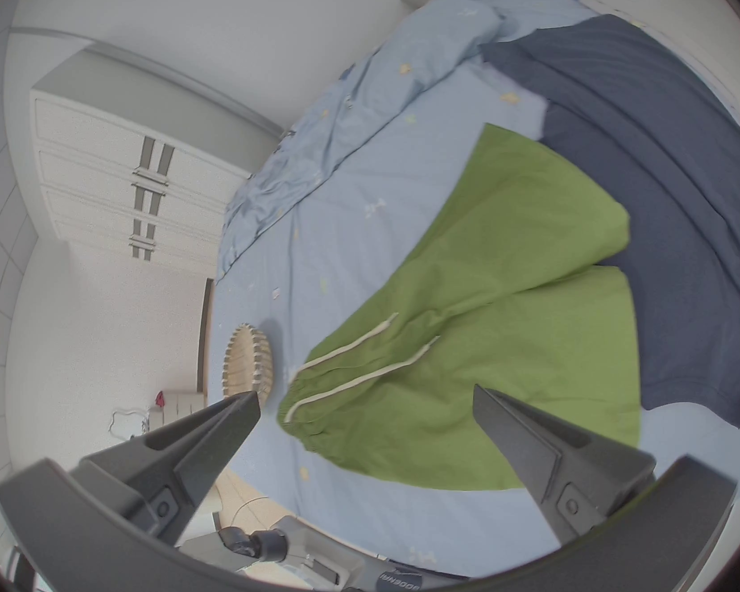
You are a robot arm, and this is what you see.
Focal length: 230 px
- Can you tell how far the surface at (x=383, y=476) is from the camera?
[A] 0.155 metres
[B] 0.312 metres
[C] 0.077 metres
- [B] 0.312 metres
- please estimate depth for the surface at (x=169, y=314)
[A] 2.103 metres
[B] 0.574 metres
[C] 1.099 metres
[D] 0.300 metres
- [A] 2.103 metres
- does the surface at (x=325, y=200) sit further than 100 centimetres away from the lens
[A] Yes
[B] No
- [B] No
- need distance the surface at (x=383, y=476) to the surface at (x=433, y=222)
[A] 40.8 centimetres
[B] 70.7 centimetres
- [A] 40.8 centimetres
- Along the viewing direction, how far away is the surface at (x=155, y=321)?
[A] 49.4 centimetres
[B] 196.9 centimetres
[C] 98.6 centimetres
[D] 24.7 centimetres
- [B] 196.9 centimetres
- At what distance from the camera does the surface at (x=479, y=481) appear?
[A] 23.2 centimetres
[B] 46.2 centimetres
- [A] 23.2 centimetres
